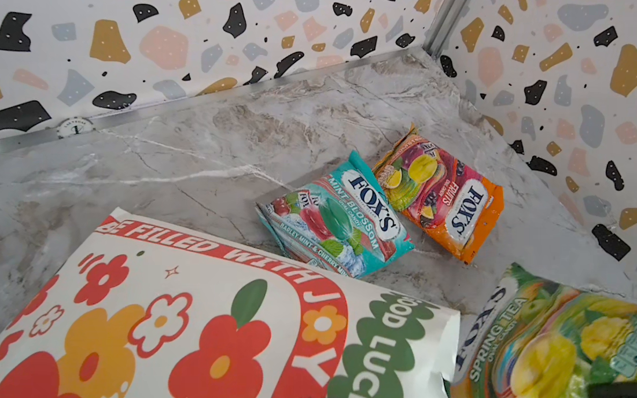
How far is the spot at pixel x=149, y=159 from me, looking through this camera? Give it in cm. Reply in plain English.
In this image, the depth of the spot at pixel x=149, y=159 is roughly 46 cm.
Find the distance between the spot at pixel x=346, y=250 and the camera. Give it in cm. Reply in plain English.
The spot at pixel x=346, y=250 has a depth from the camera of 42 cm.
In this picture, how far from the camera is the spot at pixel x=320, y=201? Give it in cm. Reply in plain English.
The camera sees the spot at pixel x=320, y=201 at a depth of 44 cm.
Compute the depth of the spot at pixel x=294, y=164 in camera coordinates. Give it in cm. Reply in plain English.
The estimated depth of the spot at pixel x=294, y=164 from the camera is 50 cm.
How much farther into the scene does the spot at pixel x=558, y=118 lie than the spot at pixel x=493, y=305? Give it in cm. Reply in plain English.
The spot at pixel x=558, y=118 sits deeper in the scene than the spot at pixel x=493, y=305, by 31 cm.
